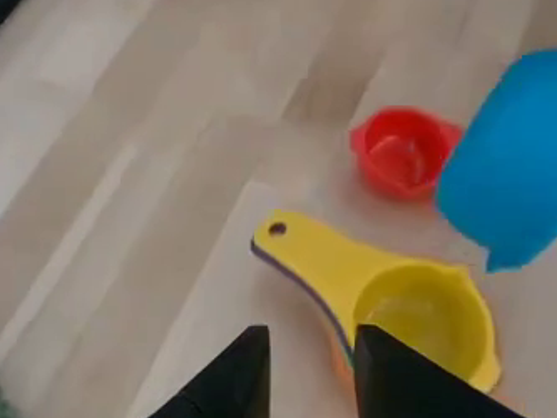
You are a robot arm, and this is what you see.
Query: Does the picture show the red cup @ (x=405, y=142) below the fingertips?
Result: No.
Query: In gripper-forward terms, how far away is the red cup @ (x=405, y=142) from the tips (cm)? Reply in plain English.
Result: 27.8 centimeters.
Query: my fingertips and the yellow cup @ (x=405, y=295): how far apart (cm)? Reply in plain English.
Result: Close to 19.6 centimeters.
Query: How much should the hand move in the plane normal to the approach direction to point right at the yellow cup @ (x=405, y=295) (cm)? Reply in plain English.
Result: It's 6.8 centimeters right and 6.7 centimeters down.
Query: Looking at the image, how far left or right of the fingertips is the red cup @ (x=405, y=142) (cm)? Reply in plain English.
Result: Estimate: 8.9 centimeters right.
